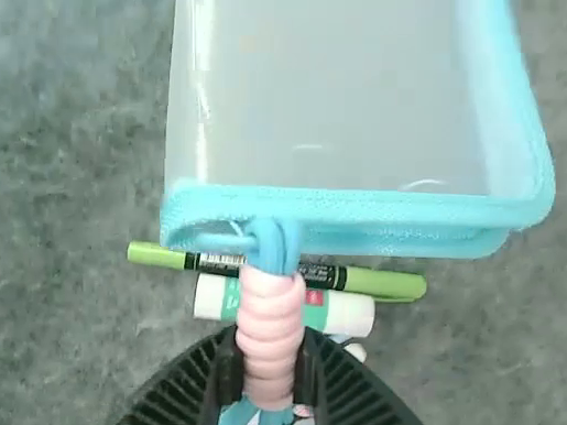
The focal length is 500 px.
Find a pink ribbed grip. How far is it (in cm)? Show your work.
Pixel: (271, 329)
Opposite edges: (236, 336), (302, 340)
Apparent size = √((302 - 236)² + (340 - 336)²) = 66 px
Real size ≈ 1.7 cm
Depth = focal length · real size / apparent size = 500 · 1.7 / 66 = 12.9 cm
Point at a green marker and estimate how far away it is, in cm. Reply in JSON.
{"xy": [391, 286], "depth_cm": 24.6}
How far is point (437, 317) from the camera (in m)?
0.259
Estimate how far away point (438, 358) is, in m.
0.259
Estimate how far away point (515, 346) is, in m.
0.265
